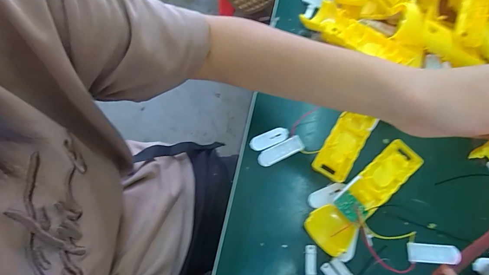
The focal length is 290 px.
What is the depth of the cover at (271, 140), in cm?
38.8
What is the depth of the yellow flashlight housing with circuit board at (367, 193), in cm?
35.1
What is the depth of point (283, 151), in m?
0.377
